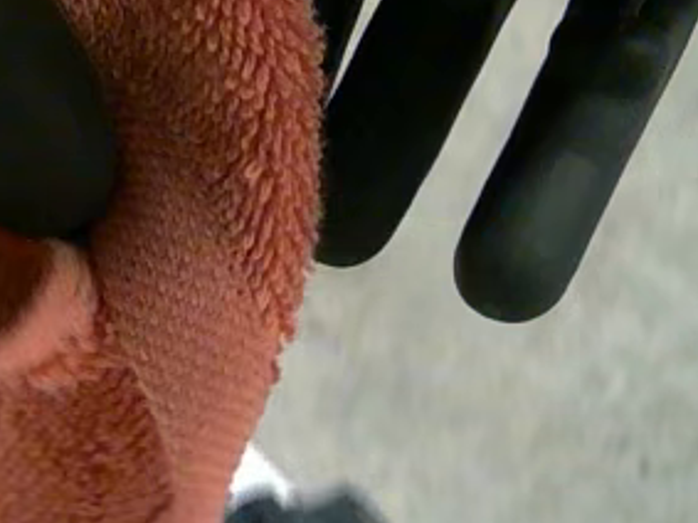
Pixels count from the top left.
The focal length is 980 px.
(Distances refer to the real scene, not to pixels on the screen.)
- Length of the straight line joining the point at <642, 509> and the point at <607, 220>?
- roughly 212 millimeters
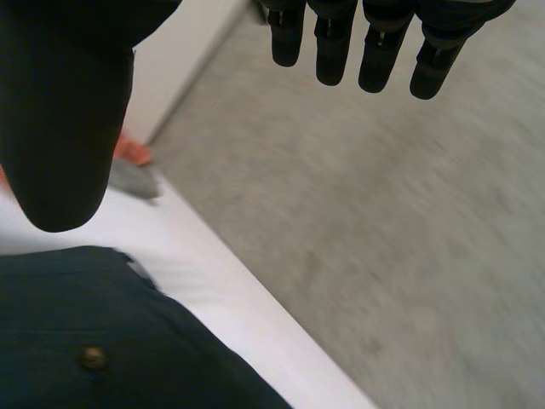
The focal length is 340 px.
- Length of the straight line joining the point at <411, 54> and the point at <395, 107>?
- roughly 115 millimeters
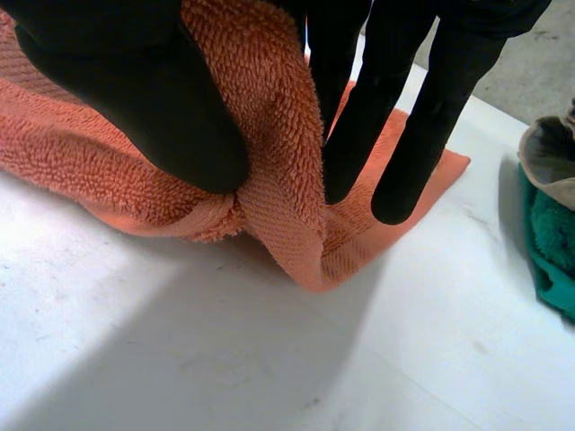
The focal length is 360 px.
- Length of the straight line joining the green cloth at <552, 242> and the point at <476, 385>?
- roughly 118 millimeters
